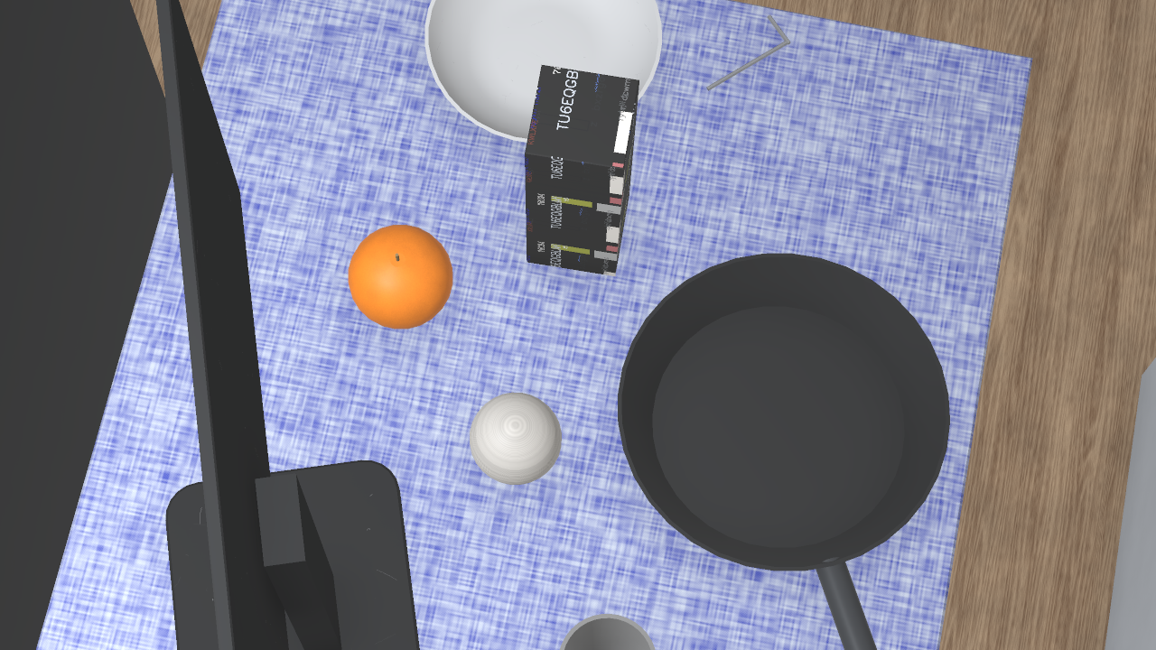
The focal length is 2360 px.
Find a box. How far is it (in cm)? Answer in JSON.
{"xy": [579, 169], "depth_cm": 159.6}
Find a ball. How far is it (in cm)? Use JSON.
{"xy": [515, 438], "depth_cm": 166.8}
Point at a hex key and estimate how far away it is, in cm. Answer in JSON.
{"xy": [757, 59], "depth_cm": 183.7}
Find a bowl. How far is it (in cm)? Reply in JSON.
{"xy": [526, 36], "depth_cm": 183.9}
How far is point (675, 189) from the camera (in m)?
1.80
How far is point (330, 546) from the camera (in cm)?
169.7
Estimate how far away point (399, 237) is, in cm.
171.4
